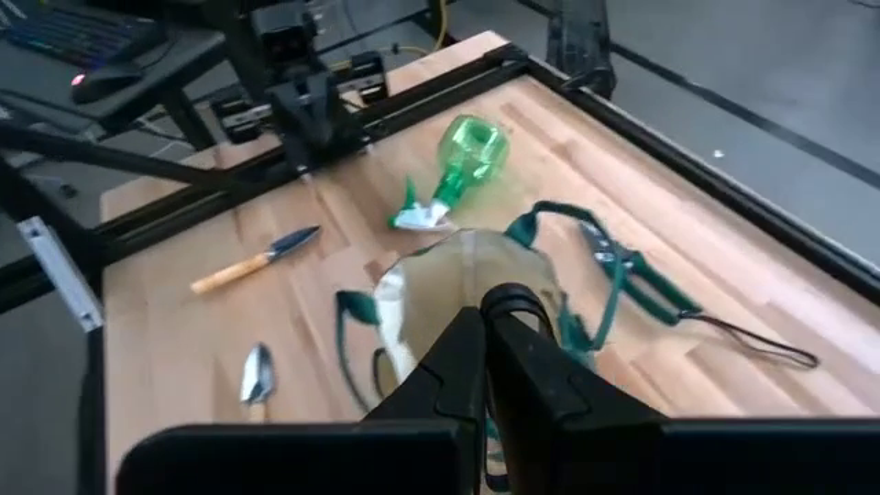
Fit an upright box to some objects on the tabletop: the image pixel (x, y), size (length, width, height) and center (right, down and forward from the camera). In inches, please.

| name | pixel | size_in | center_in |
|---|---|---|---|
| green spray bottle | [472, 150] | [6.8, 2.8, 3.3] | [0.4, -3.5, 22.8] |

